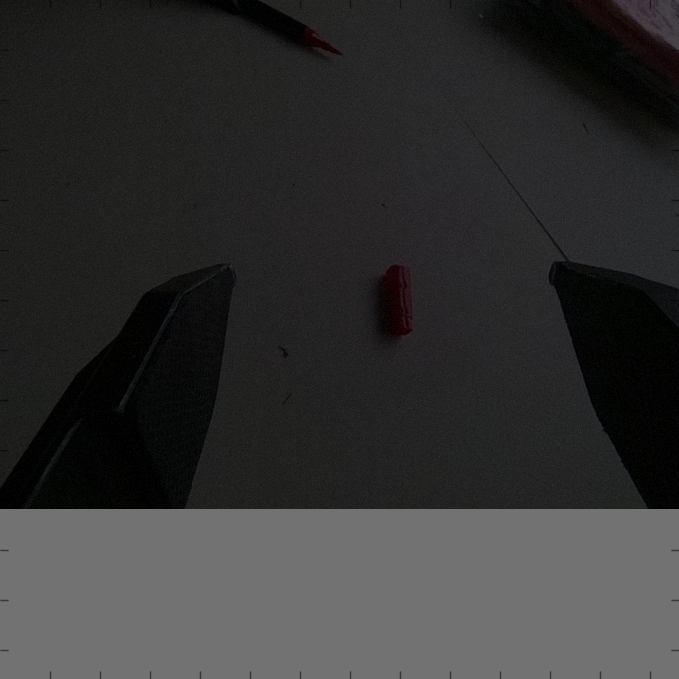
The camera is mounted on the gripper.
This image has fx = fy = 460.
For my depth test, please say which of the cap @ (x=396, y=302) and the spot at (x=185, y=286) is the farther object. The cap @ (x=396, y=302)
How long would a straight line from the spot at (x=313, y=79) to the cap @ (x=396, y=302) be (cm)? Approximately 16 cm
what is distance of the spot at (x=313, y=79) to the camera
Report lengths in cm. Approximately 29 cm
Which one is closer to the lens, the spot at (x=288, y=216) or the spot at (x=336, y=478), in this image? The spot at (x=336, y=478)
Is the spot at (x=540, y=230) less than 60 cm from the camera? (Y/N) Y
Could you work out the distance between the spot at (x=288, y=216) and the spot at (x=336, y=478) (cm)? Approximately 12 cm
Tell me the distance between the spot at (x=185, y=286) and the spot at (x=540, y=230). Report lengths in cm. Approximately 26 cm
